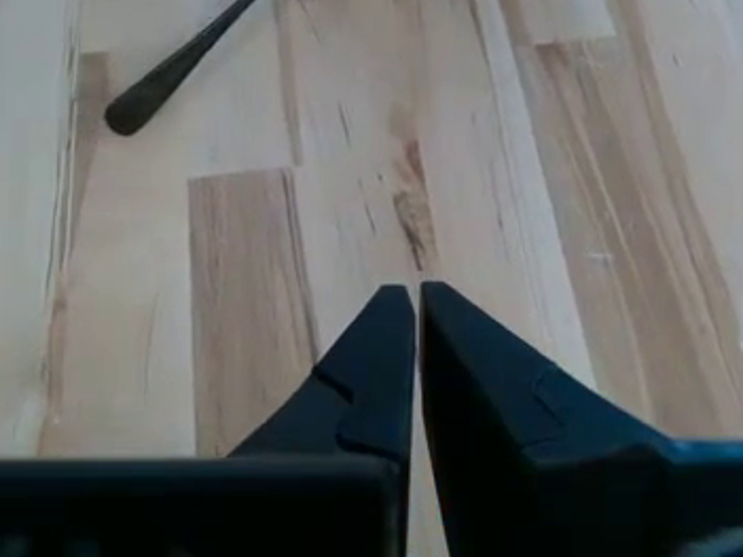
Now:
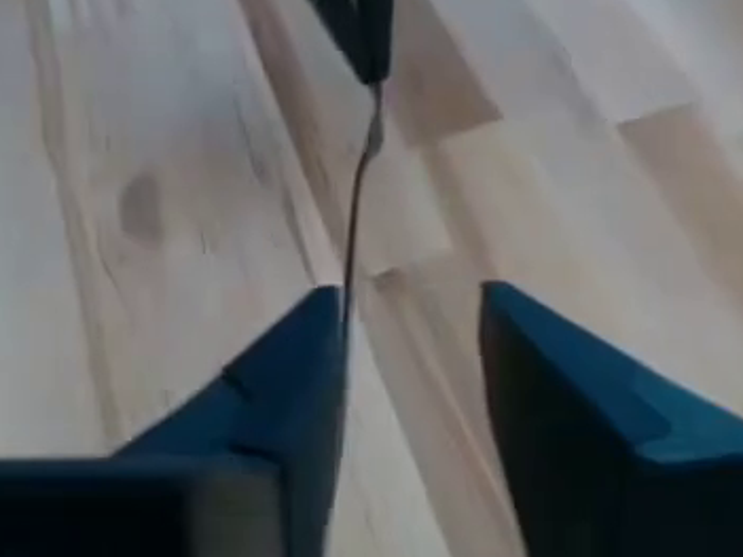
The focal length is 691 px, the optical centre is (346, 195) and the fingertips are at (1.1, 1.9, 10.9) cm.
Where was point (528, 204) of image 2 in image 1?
[694, 12]
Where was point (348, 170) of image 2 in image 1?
out of view
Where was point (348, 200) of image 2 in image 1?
out of view
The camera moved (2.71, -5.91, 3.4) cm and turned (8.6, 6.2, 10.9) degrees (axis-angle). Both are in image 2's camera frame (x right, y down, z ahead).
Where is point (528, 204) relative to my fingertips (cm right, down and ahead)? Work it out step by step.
In image 1: (694, 12)
Lens distortion: small
With the camera's turn undone = (694, 12) rotated by (-8.6, -6.2, -10.9) degrees = (568, 74)
Disparity in y = 74 - 204 = -130 px
Pixels from centre = 74 - 195 = -121 px
Depth = (focal length × move down - pixels from centre × move ahead) / disparity = (691 × (-5.91) - (-121) × 3.4) / (-130) = (-4083.81 - (-411.4)) / (-130) = -3672.41 / (-130) = 28.2 cm
Right of the camera = (x - centre x) × depth / focal length = (528 - 346) × 28.2 / 691 = 7.4 cm
Down from the camera = (y - centre y) × depth / focal length = (204 - 195) × 28.2 / 691 = 0.4 cm
From the fingertips = (right, down, depth) - fingertips = (7.4, 0.4, 28.2) - (1.1, 1.9, 10.9) = (6.3, -1.5, 17.3) cm
Would closing now pinch that exact spot? no
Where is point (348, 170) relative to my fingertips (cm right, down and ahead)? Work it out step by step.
In image 1: out of view, so can't triangulate
Depth ≈ 28.4 cm
Right of the camera = (x - centre x) × depth / focal length = (348 - 346) × 28.4 / 691 = 0.1 cm
Down from the camera = (y - centre y) × depth / focal length = (170 - 195) × 28.4 / 691 = -1.0 cm
From the fingertips = (right, down, depth) - fingertips = (0.1, -1.0, 28.4) - (1.1, 1.9, 10.9) = (-1.0, -2.9, 17.5) cm
Would closing now pinch that exact spot? no
